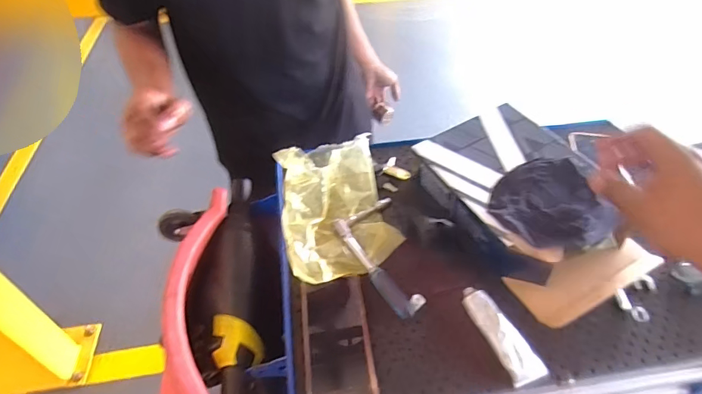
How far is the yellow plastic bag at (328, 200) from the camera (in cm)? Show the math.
Edges: (326, 145), (355, 276)
Physical span ≈ 21.2 cm
Span in the image = √((355 − 326)² + (276 − 145)²) = 134 px
Focal length ≈ 420 px
Depth = focal length × physical span ÷ span in the image = 420 × 21.2 ÷ 134 = 66.4 cm
